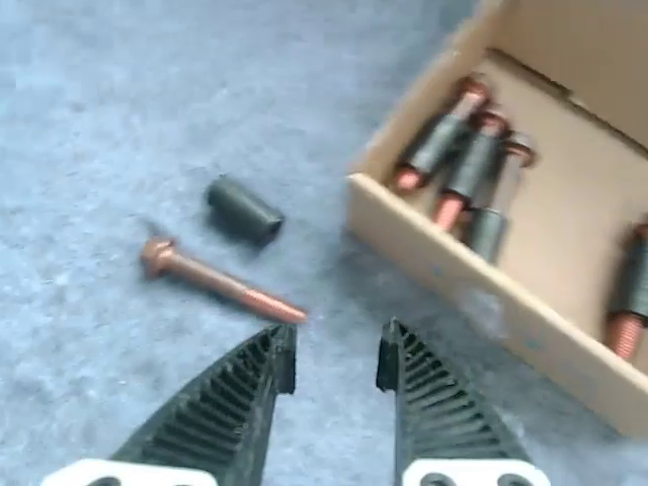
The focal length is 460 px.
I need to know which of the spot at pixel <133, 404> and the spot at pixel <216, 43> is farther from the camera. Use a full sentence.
Checking the spot at pixel <133, 404> against the spot at pixel <216, 43>, the farther from the camera turns out to be the spot at pixel <216, 43>.
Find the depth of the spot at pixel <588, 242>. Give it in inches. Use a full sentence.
The spot at pixel <588, 242> has a depth from the camera of 9 inches.
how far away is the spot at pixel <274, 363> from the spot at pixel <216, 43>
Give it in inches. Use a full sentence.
Taking depth into account, the spot at pixel <216, 43> and the spot at pixel <274, 363> are 8 inches apart.
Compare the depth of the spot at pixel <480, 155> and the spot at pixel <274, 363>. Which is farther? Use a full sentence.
Depth comparison of the spot at pixel <480, 155> and the spot at pixel <274, 363>: the farther is the spot at pixel <480, 155>.
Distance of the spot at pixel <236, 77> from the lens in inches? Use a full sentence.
Along the camera's viewing axis, the spot at pixel <236, 77> is 10 inches out.
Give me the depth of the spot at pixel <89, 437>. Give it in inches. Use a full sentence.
Along the camera's viewing axis, the spot at pixel <89, 437> is 7 inches out.
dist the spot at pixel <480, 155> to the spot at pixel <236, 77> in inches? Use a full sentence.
From the spot at pixel <480, 155> to the spot at pixel <236, 77> it is 5 inches.
